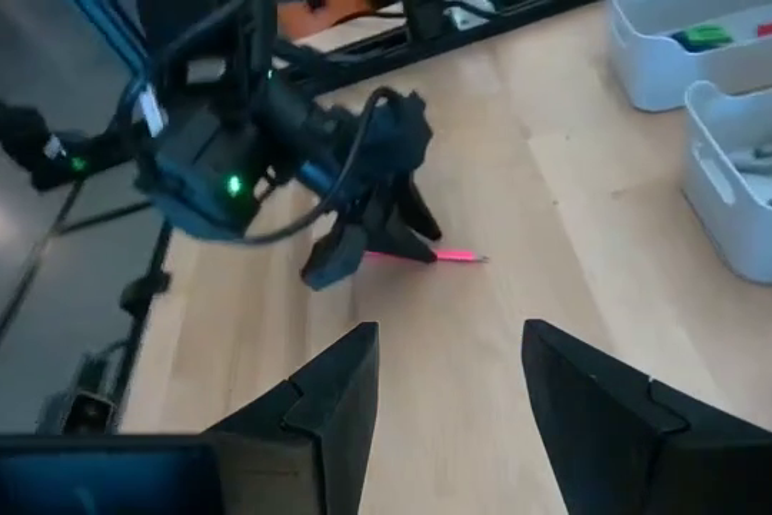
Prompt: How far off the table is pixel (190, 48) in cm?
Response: 22.1 cm.

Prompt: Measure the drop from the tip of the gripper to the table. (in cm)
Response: 22.4 cm.

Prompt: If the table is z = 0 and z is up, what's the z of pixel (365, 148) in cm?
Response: 12.9 cm.

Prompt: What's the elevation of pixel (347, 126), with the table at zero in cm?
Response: 13.4 cm.

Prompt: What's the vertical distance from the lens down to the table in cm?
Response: 32.1 cm.

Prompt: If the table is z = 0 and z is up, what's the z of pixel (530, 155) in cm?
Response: 0.0 cm.

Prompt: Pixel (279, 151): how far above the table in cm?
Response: 14.2 cm.

